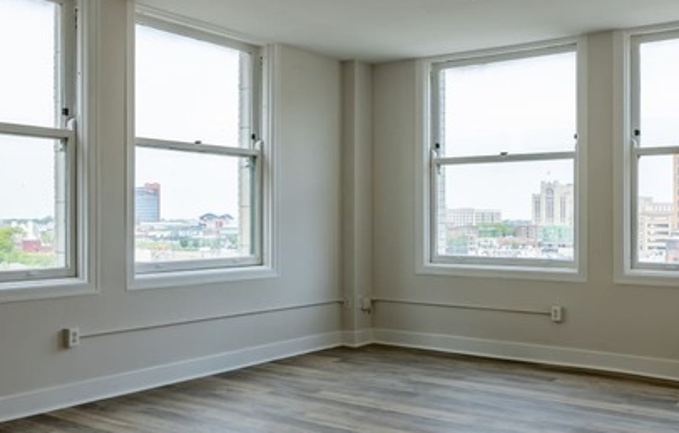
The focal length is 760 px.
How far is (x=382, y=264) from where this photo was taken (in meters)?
6.88

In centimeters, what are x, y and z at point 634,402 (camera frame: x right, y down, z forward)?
(181, 114, 462)

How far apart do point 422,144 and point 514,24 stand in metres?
1.49

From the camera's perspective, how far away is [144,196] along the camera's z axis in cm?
522

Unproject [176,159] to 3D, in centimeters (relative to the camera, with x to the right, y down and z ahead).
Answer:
(-116, -40, 547)

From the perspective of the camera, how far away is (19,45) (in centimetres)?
453

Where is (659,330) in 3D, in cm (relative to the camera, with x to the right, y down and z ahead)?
(228, 81, 540)

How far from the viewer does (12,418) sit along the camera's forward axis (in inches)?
167

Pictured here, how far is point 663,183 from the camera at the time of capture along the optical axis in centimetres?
551

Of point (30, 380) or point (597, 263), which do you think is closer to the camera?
point (30, 380)

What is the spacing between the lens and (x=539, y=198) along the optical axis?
613 cm

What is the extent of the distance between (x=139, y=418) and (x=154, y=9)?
2.69 metres

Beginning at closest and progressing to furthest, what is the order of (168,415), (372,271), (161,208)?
(168,415) < (161,208) < (372,271)

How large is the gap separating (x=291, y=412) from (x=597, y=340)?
2.57 metres

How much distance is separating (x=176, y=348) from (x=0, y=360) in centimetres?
129

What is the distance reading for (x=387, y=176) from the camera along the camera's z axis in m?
6.86

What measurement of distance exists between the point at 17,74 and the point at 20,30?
261 millimetres

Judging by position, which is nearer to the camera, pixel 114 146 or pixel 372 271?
pixel 114 146

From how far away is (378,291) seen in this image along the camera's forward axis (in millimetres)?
6879

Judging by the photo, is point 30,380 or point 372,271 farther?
point 372,271

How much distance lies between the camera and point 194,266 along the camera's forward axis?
18.3ft

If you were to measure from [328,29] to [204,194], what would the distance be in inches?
60.1

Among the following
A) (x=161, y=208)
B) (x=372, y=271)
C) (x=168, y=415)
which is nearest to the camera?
(x=168, y=415)
